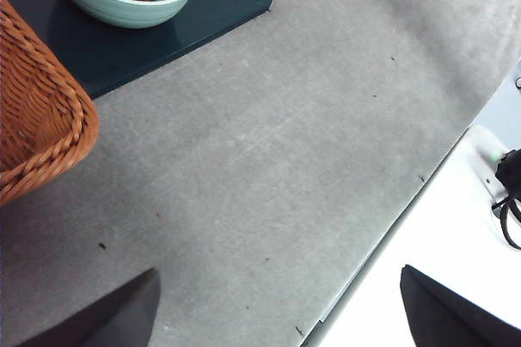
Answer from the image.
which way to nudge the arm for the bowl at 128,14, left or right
left

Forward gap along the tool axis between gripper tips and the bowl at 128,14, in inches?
8.9 inches

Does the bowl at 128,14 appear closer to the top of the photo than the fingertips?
yes

